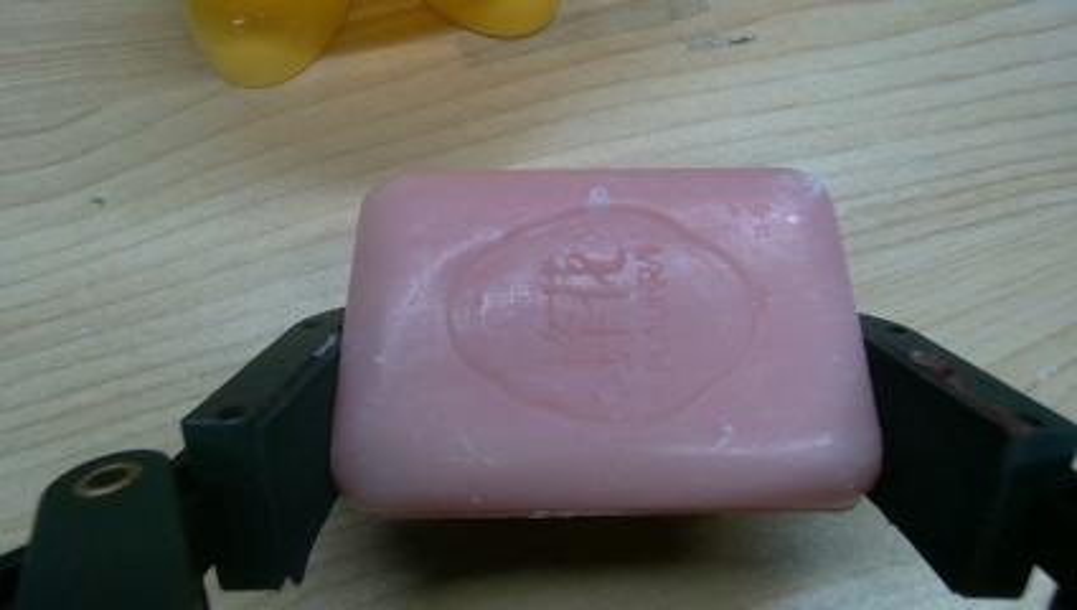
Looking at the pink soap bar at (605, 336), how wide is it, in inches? 1.9
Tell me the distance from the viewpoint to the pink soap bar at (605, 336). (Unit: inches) 2.9
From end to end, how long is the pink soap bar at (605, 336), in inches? 2.8
